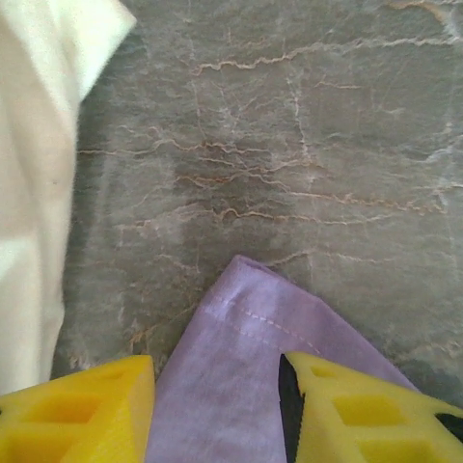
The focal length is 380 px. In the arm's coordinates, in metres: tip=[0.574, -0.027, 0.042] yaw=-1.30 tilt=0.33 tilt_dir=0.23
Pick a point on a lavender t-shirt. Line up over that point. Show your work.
Lavender t-shirt: at (236, 395)
Where the gripper would land: (211, 335)
Gap right in the image ≈ 0.008 m
Gap up in the image ≈ -0.020 m
Image right, in the arm's axes = (cos(yaw), sin(yaw)) = (cos(-1.30), sin(-1.30)) = (0.267, -0.964)
Image up, in the arm's axes = (-sin(yaw), cos(yaw)) = (0.964, 0.267)
Move = gap right · image right + gap up · image up = 0.008 · (0.267, -0.964) + (-0.020) · (0.964, 0.267) = (-0.017, -0.013) m
New position = tip + move = (0.574, -0.027) + (-0.017, -0.013) = (0.557, -0.040) m
Length of the move = √((-0.017)² + (-0.013)²) = 0.021 m
Lined up before the move (within 0.02 m)? 0.021 ≥ 0.02, so no
